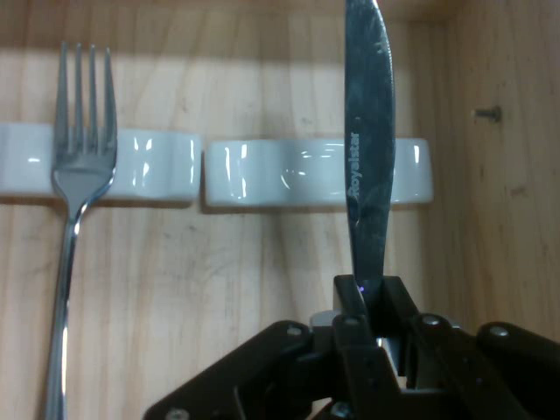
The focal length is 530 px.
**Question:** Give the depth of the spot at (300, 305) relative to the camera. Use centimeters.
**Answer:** Roughly 25.7 cm

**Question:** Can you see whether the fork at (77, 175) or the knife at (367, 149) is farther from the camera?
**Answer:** The fork

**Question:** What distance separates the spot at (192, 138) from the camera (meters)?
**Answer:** Roughly 0.253 m

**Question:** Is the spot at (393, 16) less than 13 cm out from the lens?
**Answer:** Nope

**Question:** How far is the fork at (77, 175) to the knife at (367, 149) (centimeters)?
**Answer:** Roughly 13.6 cm

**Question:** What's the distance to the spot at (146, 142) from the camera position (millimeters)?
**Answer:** Roughly 249 mm

